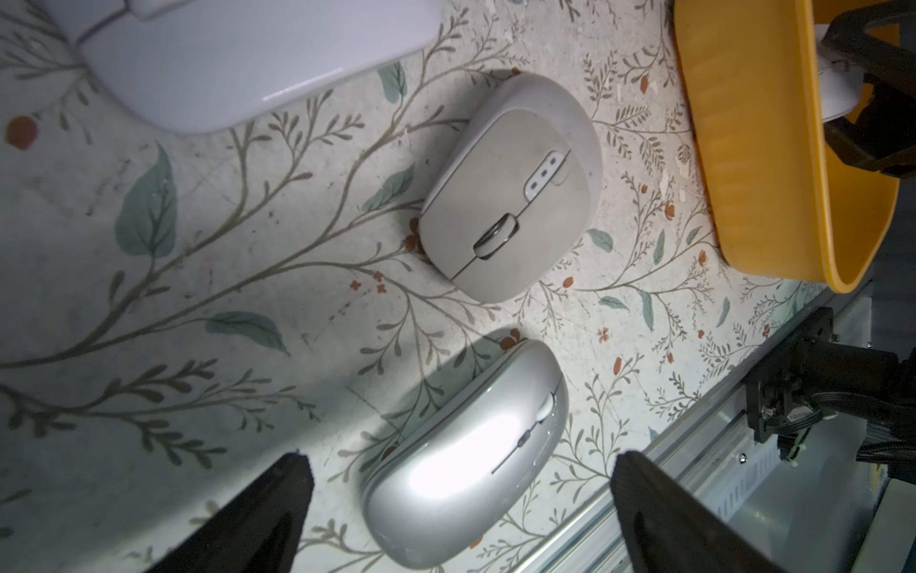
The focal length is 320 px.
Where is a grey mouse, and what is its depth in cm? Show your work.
Pixel: (453, 478)
Endpoints: (379, 545), (564, 381)
Span in the image = sqrt((564 - 379)^2 + (545 - 381)^2) = 247 px
Real span ≈ 10.5 cm
Distance = focal length * real span / span in the image = 320 * 10.5 / 247 = 13.6 cm
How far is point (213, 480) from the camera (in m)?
0.109
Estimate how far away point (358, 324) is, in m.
0.129
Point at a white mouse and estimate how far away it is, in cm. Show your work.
Pixel: (510, 206)
Endpoints: (456, 147), (578, 238)
Span in the image = sqrt((578 - 456)^2 + (238 - 147)^2) = 152 px
Real span ≈ 6.0 cm
Distance = focal length * real span / span in the image = 320 * 6.0 / 152 = 12.6 cm
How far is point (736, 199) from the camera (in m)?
0.224
